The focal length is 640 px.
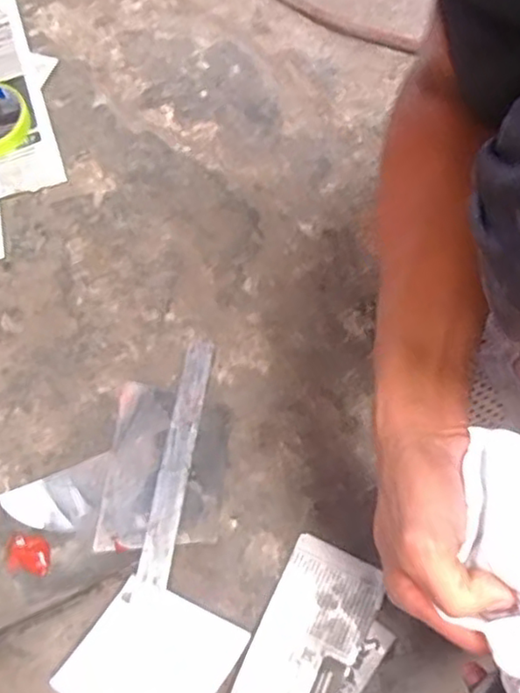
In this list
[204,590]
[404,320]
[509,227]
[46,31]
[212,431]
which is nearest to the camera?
[509,227]

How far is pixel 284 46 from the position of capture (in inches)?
28.85

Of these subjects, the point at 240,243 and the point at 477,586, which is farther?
the point at 240,243

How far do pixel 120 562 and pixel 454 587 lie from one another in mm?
308

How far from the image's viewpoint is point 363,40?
0.729 m

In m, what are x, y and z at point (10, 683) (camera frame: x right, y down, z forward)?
(-0.192, 0.259, 0.488)

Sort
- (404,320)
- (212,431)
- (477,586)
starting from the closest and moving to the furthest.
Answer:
(477,586) < (404,320) < (212,431)

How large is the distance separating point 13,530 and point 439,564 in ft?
1.235

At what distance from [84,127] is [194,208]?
158 millimetres

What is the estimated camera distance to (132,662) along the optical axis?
475 millimetres

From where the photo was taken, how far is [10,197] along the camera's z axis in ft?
2.181

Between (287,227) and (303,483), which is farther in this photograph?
(287,227)

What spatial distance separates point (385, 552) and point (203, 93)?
561 millimetres

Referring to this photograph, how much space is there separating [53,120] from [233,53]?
0.212 m

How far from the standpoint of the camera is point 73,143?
26.95 inches

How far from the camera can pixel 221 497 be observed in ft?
1.739

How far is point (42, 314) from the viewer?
0.611m

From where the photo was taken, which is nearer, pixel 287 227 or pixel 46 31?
pixel 287 227

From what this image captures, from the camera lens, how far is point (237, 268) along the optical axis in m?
0.621

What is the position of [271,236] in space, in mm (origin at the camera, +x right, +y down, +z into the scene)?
(12, -108, 637)

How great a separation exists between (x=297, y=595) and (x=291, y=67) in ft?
1.816

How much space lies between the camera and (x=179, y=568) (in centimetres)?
50.7

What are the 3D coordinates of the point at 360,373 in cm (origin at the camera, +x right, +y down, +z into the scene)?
(8.9, 2.4, 56.8)
